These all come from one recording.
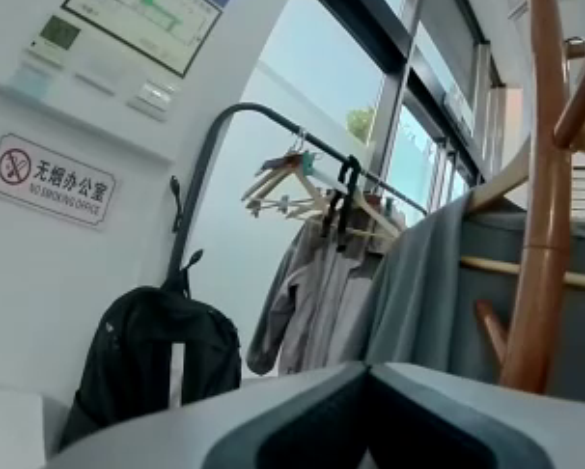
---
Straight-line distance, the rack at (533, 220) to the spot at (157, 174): 64.3 centimetres.
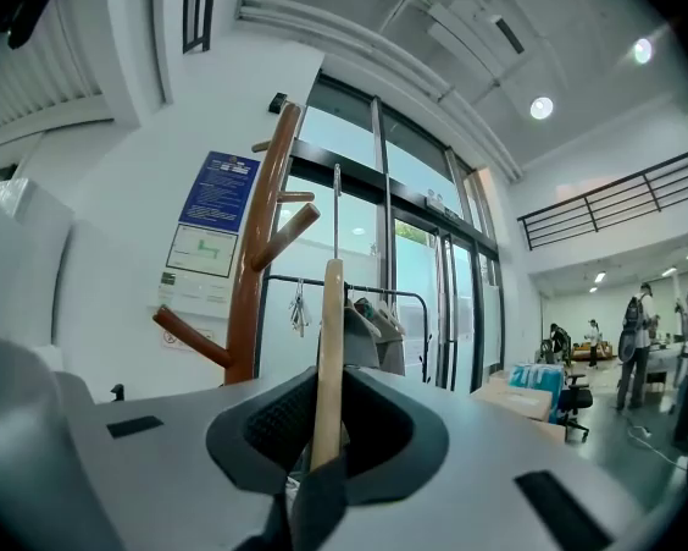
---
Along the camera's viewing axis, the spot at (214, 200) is 71.8 centimetres out.
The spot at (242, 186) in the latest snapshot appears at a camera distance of 78.7 centimetres.
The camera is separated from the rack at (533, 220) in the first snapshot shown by 15.3 centimetres.
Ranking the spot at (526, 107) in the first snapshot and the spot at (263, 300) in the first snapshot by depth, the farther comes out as the spot at (526, 107) in the first snapshot.
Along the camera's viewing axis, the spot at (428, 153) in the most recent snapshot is 247.8 centimetres out.
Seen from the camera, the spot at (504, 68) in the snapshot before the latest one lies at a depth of 297.5 centimetres.
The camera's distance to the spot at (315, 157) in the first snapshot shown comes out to 68.0 centimetres.
